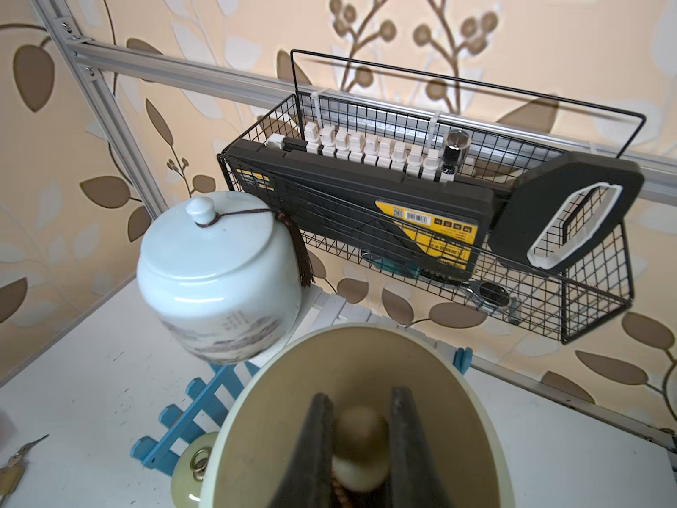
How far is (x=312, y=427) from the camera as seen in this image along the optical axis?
7.4cm

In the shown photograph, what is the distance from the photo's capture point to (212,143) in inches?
21.28

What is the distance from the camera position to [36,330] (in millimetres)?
642

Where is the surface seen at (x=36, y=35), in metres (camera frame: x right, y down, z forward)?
(-0.499, -0.337, 0.499)

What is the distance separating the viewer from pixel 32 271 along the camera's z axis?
23.89 inches

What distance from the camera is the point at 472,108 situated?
30.8 centimetres

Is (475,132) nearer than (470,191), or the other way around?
(470,191)

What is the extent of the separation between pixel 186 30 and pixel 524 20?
1.432ft

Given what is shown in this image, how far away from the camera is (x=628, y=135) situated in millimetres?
260

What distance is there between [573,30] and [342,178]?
0.241 metres

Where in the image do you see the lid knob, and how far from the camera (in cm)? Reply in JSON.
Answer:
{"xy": [361, 440], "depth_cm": 7.7}

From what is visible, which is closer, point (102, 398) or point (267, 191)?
point (267, 191)

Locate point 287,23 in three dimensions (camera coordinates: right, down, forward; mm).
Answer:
(-61, -262, 345)

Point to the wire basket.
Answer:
(594,307)

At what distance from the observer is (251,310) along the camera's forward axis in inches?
8.90

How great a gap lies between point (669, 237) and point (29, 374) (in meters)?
1.025

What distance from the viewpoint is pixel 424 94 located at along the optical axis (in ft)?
1.056

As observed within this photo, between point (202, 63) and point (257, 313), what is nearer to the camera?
point (257, 313)

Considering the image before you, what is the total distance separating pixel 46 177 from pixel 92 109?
149 mm
